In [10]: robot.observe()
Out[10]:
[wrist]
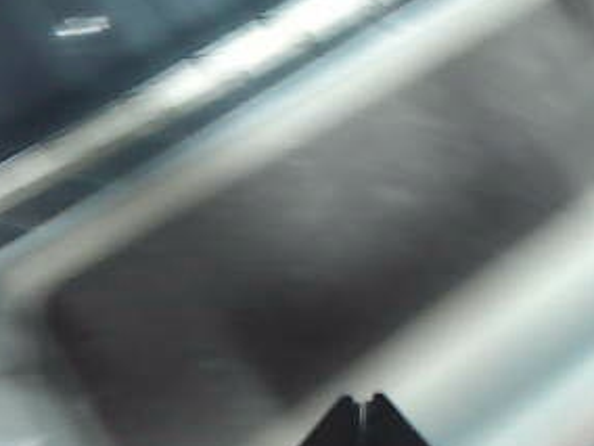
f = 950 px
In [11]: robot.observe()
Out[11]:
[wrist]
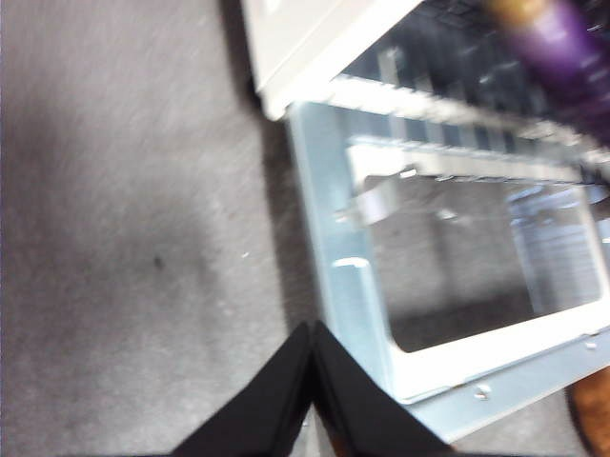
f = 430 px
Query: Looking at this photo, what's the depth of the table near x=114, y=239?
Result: ~0.180 meters
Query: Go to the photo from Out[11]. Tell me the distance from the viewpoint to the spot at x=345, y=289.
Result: ~0.186 meters
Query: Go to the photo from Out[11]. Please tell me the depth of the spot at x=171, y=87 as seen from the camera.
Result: ~0.214 meters
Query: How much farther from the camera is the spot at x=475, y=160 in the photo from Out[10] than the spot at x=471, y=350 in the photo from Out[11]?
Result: 0.142 meters
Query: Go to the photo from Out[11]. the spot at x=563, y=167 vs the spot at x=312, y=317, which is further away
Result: the spot at x=563, y=167
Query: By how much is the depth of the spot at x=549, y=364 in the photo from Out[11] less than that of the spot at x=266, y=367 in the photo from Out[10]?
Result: 0.083 meters
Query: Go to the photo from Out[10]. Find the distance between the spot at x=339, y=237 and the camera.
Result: ~0.355 meters
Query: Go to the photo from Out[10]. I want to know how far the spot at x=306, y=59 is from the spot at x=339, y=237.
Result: ~0.073 meters
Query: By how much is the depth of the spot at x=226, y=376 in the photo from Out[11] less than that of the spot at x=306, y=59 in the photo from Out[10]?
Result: 0.181 meters
